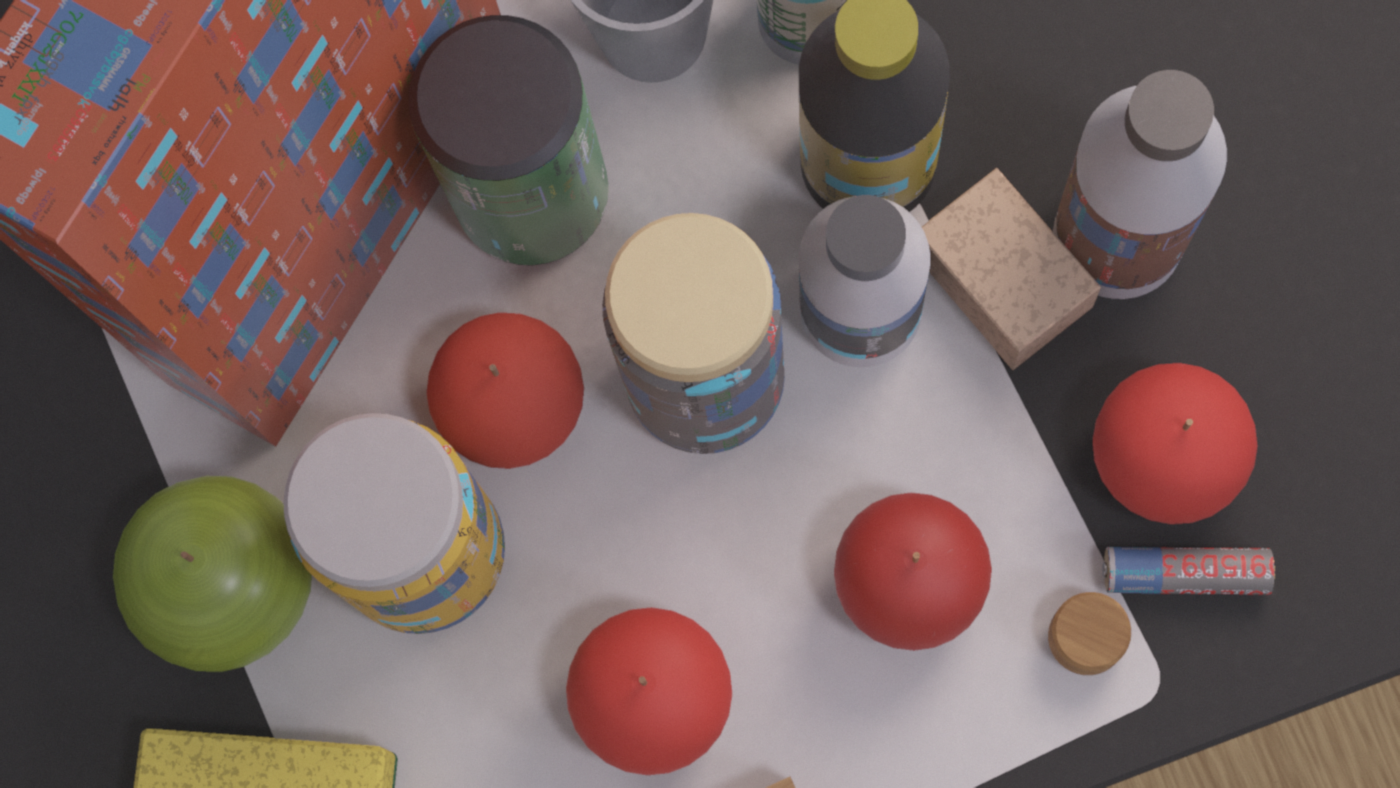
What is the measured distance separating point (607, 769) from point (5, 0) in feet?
1.407

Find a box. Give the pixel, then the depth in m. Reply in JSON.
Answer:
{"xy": [1007, 269], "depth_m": 0.961}

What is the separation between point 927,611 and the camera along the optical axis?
0.912 m

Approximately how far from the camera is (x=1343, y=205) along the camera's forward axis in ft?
3.262

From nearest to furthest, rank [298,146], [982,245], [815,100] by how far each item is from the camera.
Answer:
1. [298,146]
2. [815,100]
3. [982,245]

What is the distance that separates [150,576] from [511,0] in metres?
0.298

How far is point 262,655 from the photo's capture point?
93.8cm

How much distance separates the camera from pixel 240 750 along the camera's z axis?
0.933 m

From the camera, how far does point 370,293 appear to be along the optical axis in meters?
1.003

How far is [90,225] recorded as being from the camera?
28.38 inches

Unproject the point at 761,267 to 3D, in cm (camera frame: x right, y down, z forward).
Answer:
(2.2, -4.6, 85.9)

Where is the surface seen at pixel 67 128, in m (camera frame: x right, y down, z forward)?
(-0.190, -0.080, 0.714)

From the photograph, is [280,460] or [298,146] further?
[280,460]

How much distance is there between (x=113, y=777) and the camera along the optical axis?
0.965m

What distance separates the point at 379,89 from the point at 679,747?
0.896 feet

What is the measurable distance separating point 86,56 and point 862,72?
11.29 inches

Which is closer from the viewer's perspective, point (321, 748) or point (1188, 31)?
point (321, 748)

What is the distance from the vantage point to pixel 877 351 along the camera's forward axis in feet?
3.163
